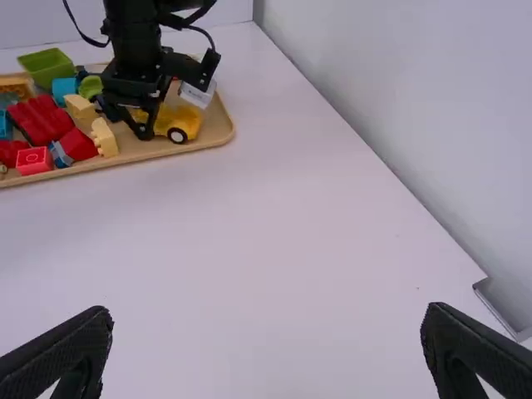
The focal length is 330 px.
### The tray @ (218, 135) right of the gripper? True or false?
false

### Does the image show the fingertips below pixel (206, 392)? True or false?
false

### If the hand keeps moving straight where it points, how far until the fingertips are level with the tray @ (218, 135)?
0.411 metres

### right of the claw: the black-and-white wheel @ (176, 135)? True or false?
false

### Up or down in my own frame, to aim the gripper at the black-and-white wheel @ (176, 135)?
down

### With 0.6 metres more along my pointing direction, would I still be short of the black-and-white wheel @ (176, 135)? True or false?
false

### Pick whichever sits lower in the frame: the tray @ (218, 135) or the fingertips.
the fingertips

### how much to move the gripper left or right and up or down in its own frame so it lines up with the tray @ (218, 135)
left: 0.075 metres; down: 0.049 metres

